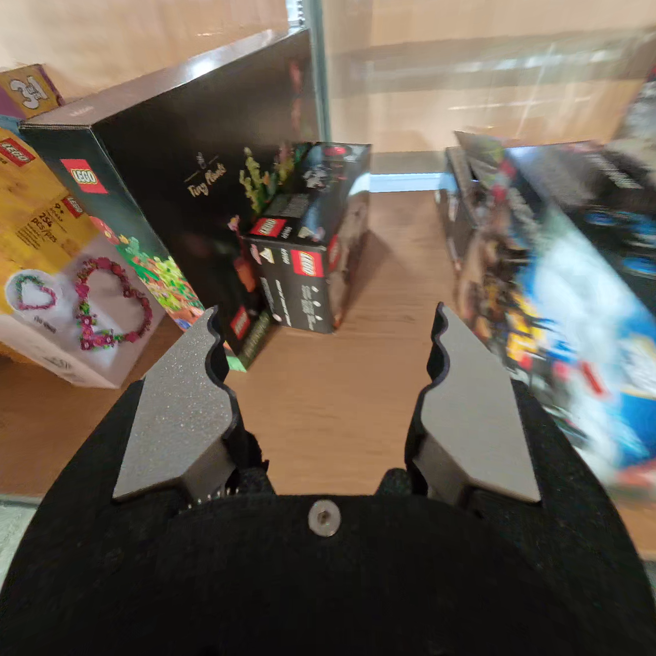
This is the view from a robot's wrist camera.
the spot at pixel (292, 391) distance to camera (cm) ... 32.6
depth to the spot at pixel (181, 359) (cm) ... 9.1
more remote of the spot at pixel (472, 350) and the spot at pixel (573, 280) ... spot at pixel (573, 280)
